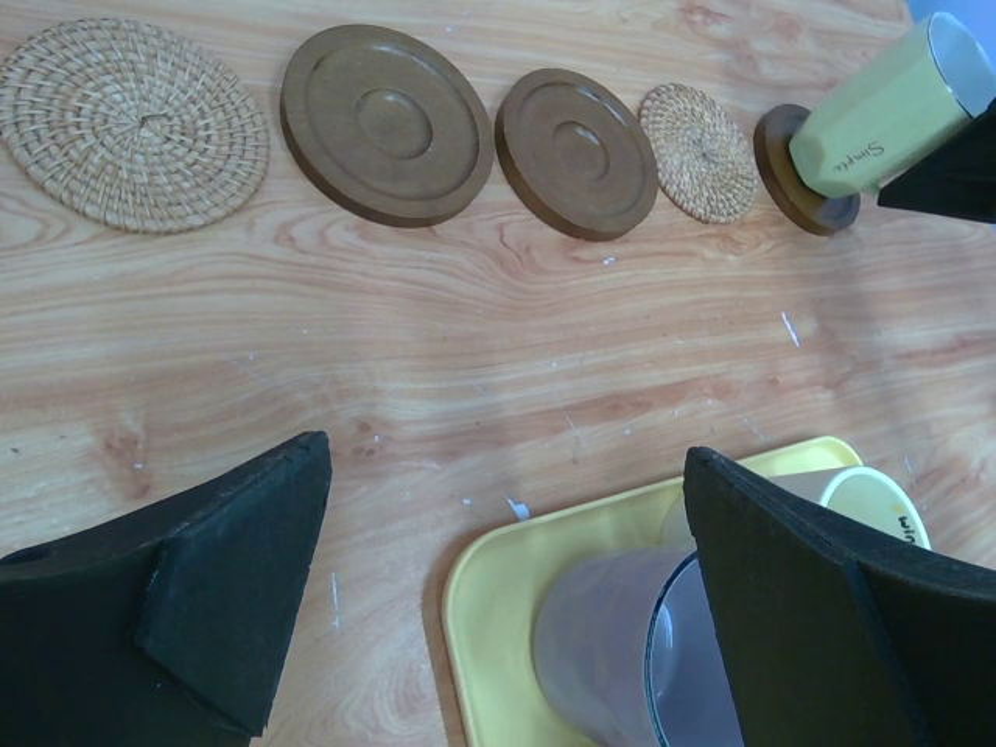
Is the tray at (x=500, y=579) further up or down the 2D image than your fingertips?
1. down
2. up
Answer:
1. down
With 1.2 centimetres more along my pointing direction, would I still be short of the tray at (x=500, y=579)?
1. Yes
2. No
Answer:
1. Yes
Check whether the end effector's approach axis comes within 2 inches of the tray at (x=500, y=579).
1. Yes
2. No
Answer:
2. No
